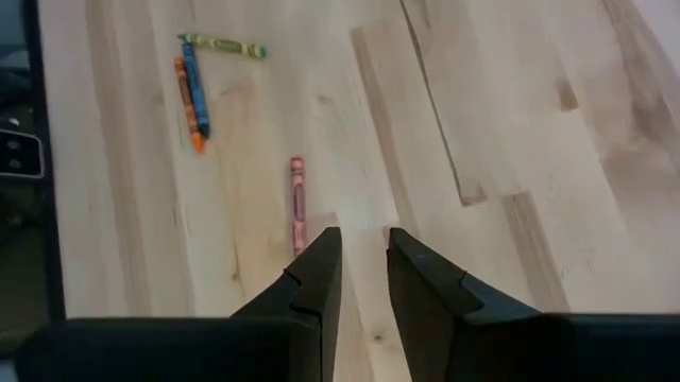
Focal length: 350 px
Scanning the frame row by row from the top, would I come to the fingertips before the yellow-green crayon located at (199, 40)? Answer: no
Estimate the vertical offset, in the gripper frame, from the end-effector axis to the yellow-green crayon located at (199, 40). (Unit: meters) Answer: up by 0.071 m
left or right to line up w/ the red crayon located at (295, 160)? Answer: left
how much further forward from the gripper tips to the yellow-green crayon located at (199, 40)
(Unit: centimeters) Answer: 23.4 cm
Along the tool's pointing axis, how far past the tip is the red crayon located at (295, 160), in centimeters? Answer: 16.1 cm
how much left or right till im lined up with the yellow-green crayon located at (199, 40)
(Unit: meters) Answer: left by 0.133 m
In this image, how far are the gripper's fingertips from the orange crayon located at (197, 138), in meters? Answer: 0.232 m
